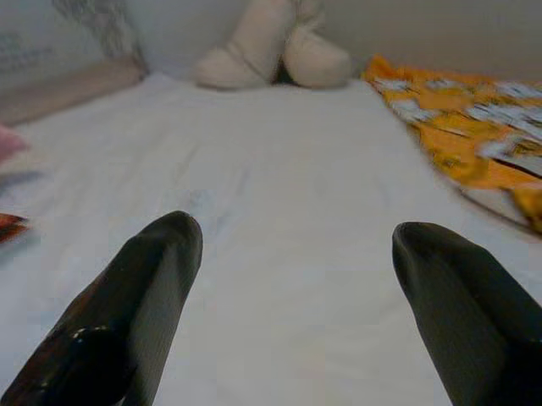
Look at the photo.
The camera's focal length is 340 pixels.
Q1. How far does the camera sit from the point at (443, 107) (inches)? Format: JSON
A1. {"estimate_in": 29.7}

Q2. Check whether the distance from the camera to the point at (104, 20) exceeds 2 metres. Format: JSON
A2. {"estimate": false}

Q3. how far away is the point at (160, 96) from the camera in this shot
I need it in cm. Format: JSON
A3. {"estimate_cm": 88.2}

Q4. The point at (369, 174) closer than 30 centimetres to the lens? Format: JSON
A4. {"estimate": false}

